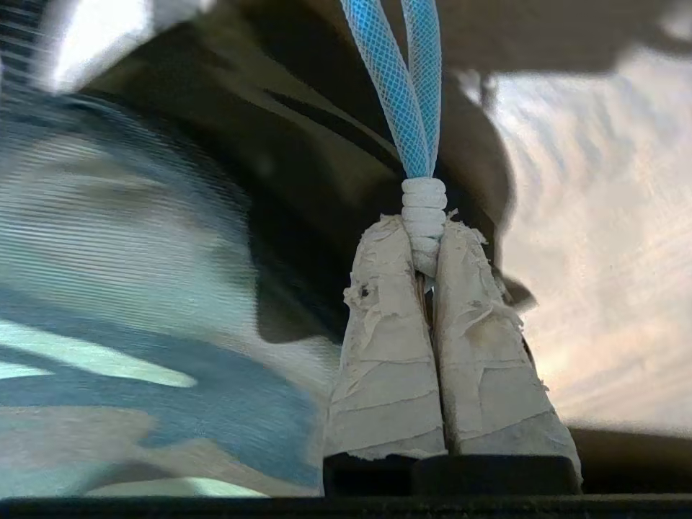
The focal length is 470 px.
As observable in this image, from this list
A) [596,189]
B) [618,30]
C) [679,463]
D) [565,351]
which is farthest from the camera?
[679,463]

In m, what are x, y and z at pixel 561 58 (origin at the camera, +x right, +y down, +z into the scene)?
(0.115, -0.107, 0.239)

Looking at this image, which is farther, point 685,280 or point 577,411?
point 577,411

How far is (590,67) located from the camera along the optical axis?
24.0 cm

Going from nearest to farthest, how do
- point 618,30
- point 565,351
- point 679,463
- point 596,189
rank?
point 618,30 < point 596,189 < point 565,351 < point 679,463

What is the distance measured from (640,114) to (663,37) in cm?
4.1

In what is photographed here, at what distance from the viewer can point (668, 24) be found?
0.221 metres

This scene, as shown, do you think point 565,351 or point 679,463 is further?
point 679,463

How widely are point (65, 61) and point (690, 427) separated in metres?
0.596

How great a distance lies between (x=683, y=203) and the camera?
0.282 m

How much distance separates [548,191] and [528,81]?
0.075 m

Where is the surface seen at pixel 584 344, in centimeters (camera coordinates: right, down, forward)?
(20.1, 7.2, 37.9)

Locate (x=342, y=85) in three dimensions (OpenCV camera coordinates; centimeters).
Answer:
(-0.2, -9.6, 25.8)

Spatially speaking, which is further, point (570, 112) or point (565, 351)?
point (565, 351)

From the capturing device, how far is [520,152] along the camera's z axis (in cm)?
27.7

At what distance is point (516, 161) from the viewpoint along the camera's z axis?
0.280 meters

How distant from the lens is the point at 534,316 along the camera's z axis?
1.194ft

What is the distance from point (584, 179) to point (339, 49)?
0.168 meters

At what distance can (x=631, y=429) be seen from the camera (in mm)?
452

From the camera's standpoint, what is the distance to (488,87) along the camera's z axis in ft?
0.833

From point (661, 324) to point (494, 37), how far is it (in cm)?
26.9

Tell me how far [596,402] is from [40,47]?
505 millimetres

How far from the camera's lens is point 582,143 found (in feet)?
0.877
